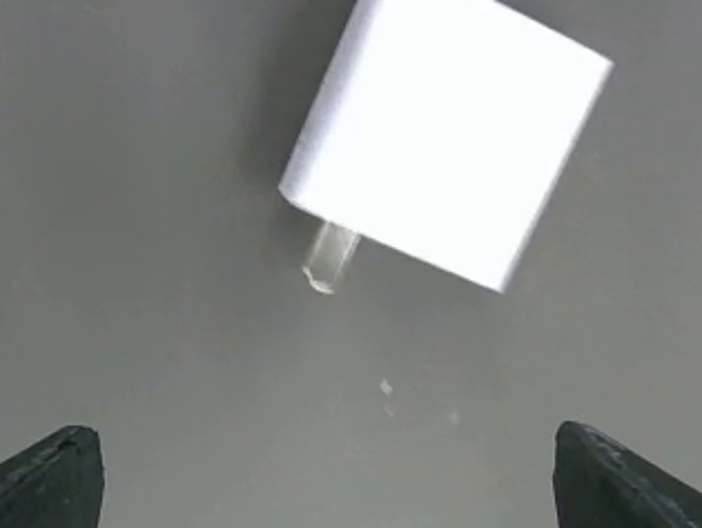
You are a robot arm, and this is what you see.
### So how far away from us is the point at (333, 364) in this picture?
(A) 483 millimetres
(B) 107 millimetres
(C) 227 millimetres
(C)

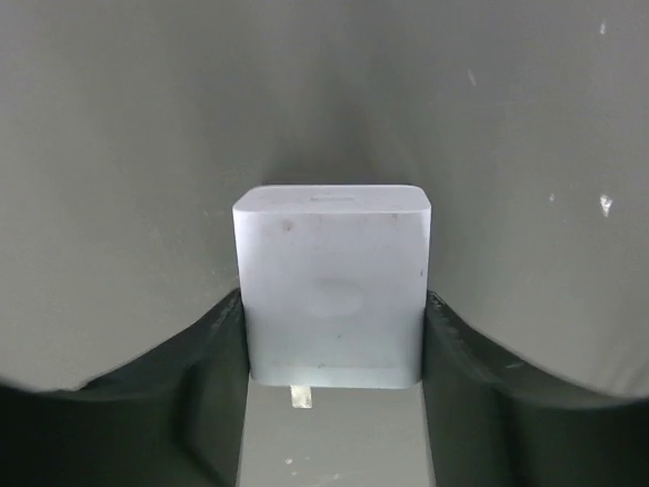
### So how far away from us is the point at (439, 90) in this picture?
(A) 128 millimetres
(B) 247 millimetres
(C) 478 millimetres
(A)

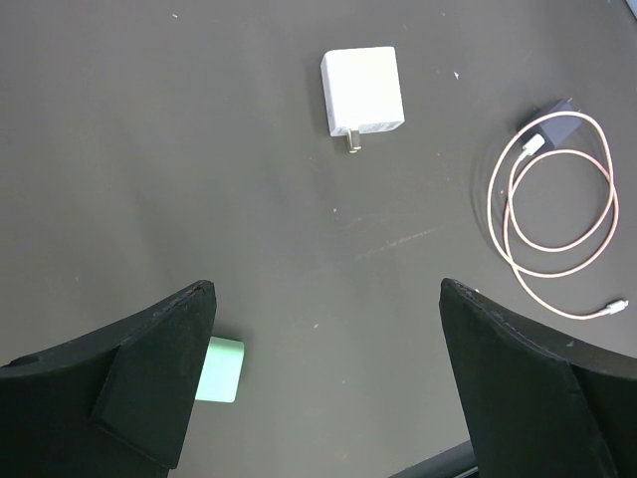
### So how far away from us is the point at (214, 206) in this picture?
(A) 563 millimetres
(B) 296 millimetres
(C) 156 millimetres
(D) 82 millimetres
(B)

